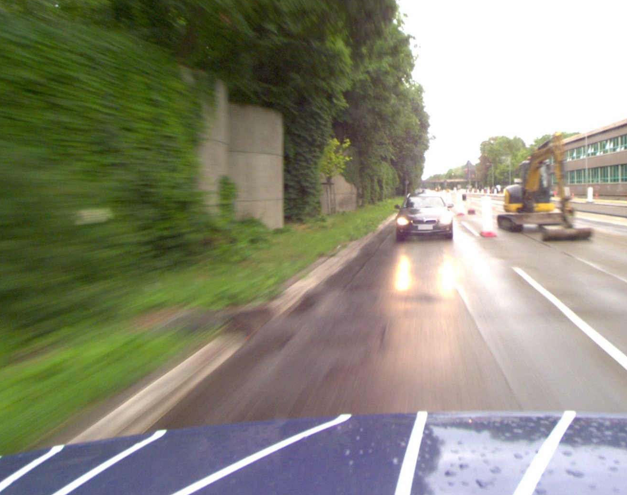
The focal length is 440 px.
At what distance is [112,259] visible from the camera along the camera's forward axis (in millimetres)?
7482

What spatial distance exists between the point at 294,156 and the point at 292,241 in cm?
536

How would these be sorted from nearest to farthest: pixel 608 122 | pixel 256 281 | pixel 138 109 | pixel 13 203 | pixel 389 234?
pixel 13 203, pixel 256 281, pixel 138 109, pixel 389 234, pixel 608 122

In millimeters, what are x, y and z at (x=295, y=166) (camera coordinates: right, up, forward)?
(-542, 3187, 17625)

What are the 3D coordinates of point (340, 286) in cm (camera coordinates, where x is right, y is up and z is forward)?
(55, -68, 791)

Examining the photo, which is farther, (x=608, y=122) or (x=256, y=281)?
(x=608, y=122)

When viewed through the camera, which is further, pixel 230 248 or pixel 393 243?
pixel 393 243

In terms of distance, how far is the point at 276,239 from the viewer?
547 inches

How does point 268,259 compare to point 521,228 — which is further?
point 521,228

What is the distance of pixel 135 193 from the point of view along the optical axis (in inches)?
341

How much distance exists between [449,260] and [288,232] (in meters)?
6.76

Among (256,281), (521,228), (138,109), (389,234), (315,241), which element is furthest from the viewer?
(389,234)

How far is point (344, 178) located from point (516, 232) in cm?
1500

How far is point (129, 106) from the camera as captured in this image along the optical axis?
855 centimetres

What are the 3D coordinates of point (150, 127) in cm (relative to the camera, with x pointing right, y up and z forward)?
(-282, 224, 875)

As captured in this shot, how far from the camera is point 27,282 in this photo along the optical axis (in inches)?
219

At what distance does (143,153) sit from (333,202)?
19.0m

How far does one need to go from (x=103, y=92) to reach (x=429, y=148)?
57.5 metres

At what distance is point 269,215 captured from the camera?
593 inches

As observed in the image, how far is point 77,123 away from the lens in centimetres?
821

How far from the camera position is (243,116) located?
13833 mm

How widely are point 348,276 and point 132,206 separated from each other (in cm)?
402

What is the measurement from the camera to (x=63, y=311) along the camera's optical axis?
5.74m
